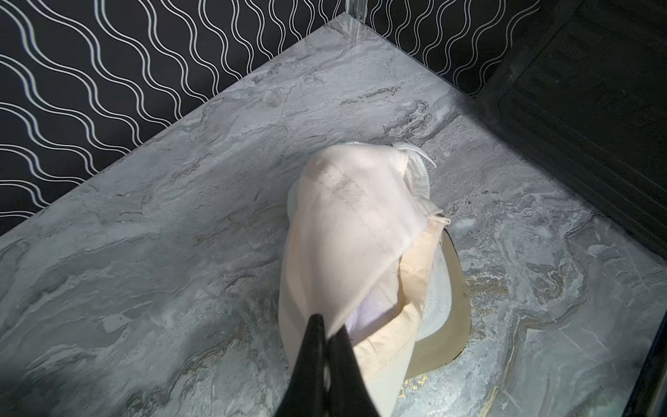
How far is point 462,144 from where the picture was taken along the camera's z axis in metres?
0.397

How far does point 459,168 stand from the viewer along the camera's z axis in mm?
380

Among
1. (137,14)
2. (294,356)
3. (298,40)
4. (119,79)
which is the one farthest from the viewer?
(298,40)

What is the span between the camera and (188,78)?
1.333ft

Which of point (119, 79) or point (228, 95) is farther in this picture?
point (228, 95)

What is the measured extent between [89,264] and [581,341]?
654mm

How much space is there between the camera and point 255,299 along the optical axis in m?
0.309

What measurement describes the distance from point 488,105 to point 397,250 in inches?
14.44

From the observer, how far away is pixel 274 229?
0.342 metres

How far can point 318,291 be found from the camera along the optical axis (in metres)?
0.114

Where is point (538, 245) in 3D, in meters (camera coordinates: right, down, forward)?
(0.301, 0.065, 0.334)

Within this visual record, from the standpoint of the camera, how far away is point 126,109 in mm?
365

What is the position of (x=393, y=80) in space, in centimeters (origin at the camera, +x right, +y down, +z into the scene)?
(12.6, -21.1, 45.2)

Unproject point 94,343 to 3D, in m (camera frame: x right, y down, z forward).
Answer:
(-0.291, 0.171, 0.290)

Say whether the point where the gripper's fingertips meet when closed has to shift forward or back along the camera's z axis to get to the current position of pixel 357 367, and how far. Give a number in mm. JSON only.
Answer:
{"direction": "back", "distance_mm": 28}

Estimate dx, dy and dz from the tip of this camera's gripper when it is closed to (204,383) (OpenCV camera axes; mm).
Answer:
(-146, 155, 180)

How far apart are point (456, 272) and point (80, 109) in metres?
0.562

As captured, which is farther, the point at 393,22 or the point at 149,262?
the point at 393,22

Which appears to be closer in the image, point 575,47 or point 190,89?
point 575,47

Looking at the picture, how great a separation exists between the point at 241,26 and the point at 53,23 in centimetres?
24.3

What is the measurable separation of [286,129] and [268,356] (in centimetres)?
31.9

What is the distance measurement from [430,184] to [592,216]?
238 mm

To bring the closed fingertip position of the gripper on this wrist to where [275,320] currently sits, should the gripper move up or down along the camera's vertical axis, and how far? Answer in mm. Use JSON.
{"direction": "down", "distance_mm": 98}

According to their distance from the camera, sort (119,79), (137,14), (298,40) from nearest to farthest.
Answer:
(137,14) → (119,79) → (298,40)

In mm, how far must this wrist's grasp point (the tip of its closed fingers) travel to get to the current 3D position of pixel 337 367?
28

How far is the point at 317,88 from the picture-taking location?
0.445 meters

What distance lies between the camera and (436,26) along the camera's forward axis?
18.24 inches
